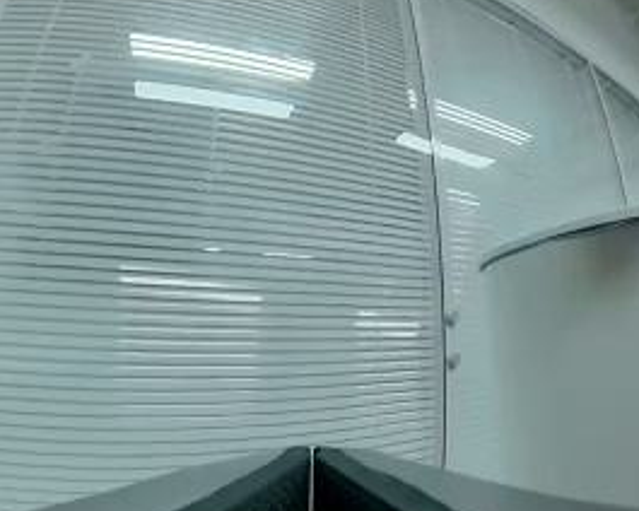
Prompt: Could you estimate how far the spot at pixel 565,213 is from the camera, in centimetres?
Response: About 113.4 centimetres.

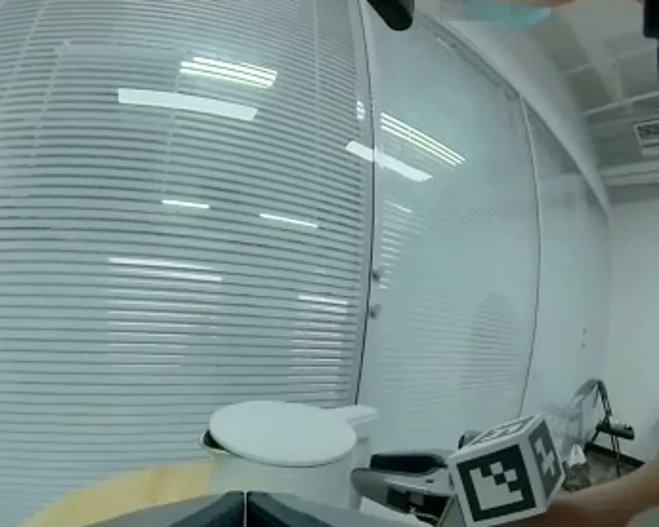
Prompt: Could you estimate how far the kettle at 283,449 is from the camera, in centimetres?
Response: About 18.7 centimetres.

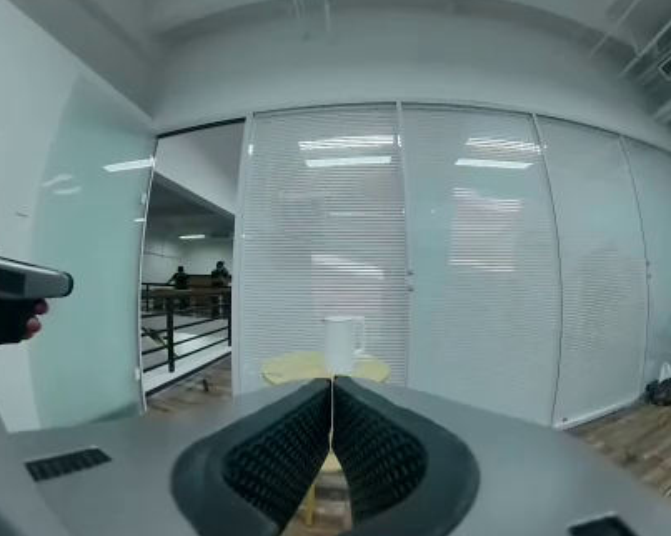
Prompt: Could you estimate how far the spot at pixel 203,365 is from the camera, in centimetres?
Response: About 296.8 centimetres.

